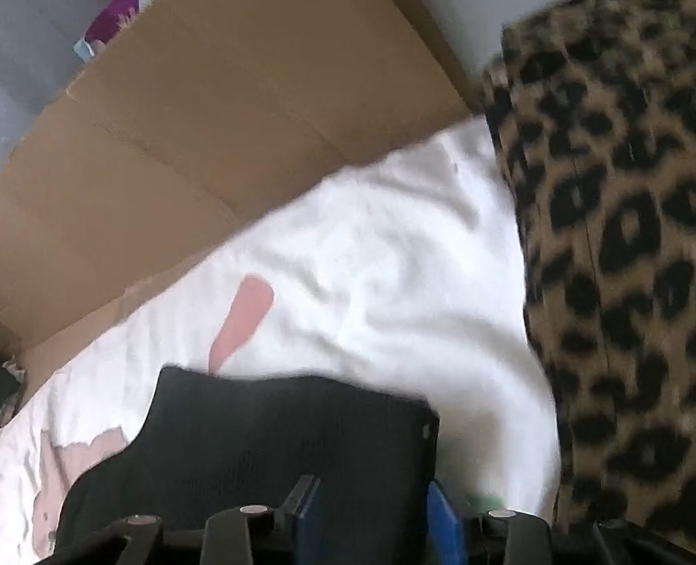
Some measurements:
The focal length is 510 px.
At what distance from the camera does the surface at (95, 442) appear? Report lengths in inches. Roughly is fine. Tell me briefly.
Maybe 16 inches.
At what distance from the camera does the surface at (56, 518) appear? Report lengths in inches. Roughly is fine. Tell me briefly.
Maybe 14 inches.
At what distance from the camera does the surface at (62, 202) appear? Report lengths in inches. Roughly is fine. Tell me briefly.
Maybe 19 inches.
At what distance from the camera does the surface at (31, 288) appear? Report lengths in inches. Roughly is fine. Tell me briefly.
Maybe 23 inches.
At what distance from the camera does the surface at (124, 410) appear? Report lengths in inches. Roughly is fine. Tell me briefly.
Maybe 16 inches.
